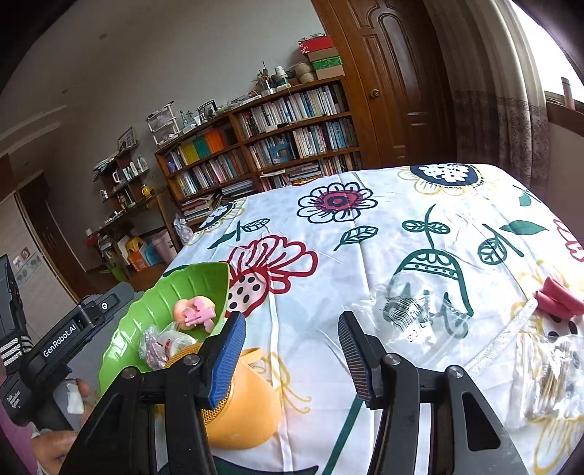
- Camera distance of the surface at (276, 279)? Give it in millimetres. Answer in JSON.
- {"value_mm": 285}
- What's the distance from my viewpoint to the surface at (262, 239)? Give it in millimetres. Answer in JSON.
- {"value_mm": 373}
- how much further is the surface at (176, 128) than the surface at (405, 377) from the cam
Give it in millimetres. Answer in JSON.
- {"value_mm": 1372}
- Quick one: depth of the surface at (182, 217)? Give it in millimetres. Answer in JSON.
- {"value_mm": 1883}
- I want to know how far the surface at (181, 98) is from the camera. Give it in millimetres. Answer in JSON.
- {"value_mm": 1365}
- how far away is the surface at (341, 216) from the surface at (176, 128)
Give it in millimetres. Answer in JSON.
- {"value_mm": 1793}
- If I'm looking through this camera, how far away is the surface at (341, 216)? Give it in millimetres. Answer in JSON.
- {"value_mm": 355}
- how far the surface at (181, 98) from the surface at (262, 239)
Give it in millimetres. Answer in JSON.
- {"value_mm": 1862}
